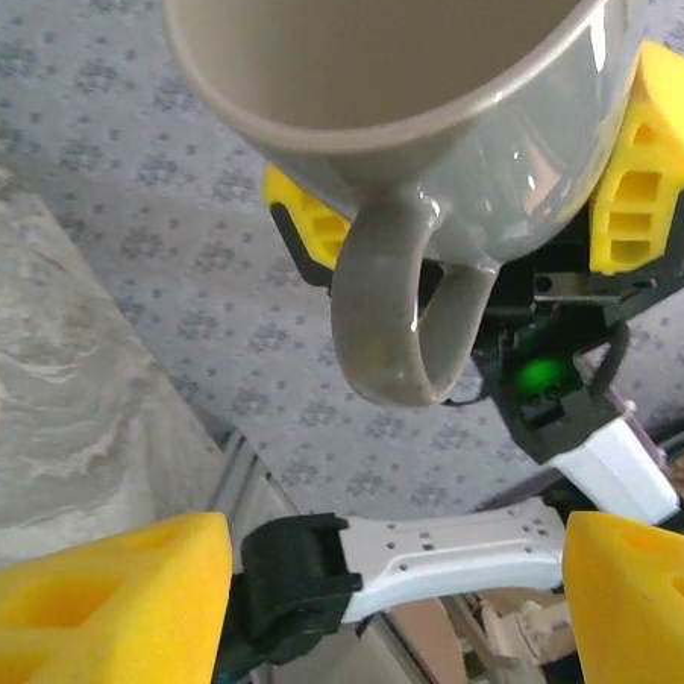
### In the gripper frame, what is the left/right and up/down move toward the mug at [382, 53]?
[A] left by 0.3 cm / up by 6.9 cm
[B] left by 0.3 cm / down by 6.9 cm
A

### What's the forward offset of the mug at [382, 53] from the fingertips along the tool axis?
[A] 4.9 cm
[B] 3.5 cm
A

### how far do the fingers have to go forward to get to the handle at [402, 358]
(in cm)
0.9 cm

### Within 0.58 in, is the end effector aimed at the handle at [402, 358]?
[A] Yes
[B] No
B

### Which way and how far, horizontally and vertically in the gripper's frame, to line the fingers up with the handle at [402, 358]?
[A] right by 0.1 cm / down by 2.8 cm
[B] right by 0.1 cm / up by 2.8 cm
B

